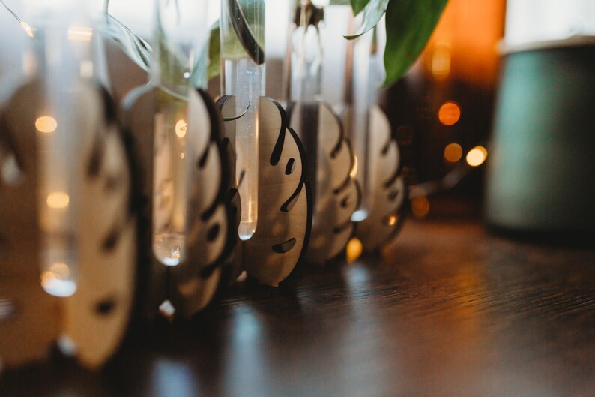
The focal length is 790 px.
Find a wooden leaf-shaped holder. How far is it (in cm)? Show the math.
Position in the image: (200, 204)
Opposite edges: (173, 98), (191, 314)
Size in the image = √((191 − 173)² + (314 − 98)²) = 217 px
Physical size ≈ 8.7 cm
Distance = focal length × physical size / size in the image = 790 × 8.7 / 217 = 31.7 cm
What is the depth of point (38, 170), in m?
0.30
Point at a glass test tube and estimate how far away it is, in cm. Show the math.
Position in the image: (361, 119)
Opposite edges: (360, 22), (361, 220)
Size in the image = √((361 − 360)² + (220 − 22)²) = 198 px
Physical size ≈ 12.0 cm
Distance = focal length × physical size / size in the image = 790 × 12.0 / 198 = 47.9 cm
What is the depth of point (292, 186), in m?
0.38
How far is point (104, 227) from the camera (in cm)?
28.6
